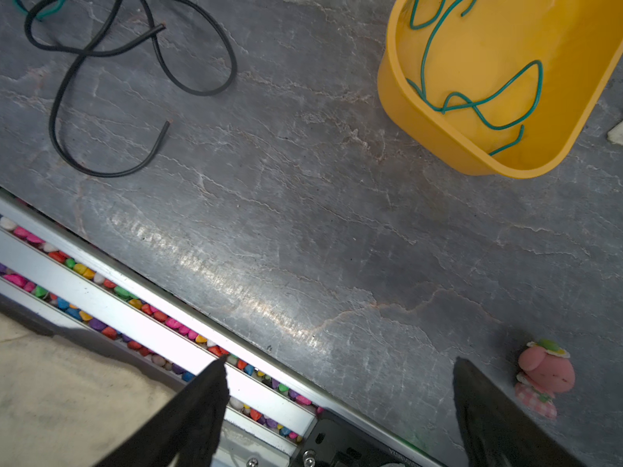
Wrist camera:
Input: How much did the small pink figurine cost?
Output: The price of the figurine cannot be determined from the photo.
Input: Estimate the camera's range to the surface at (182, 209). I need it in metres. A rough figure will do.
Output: 0.23m
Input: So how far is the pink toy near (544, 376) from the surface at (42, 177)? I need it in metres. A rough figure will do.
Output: 0.45m
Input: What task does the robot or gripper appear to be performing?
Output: Possibly sorting wires into a container
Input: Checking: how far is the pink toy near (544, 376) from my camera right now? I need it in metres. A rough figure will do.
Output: 0.22m
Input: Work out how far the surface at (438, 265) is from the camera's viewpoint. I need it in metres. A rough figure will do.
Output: 0.24m
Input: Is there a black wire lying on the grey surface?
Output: Yes, a black wire is lying on the grey surface.
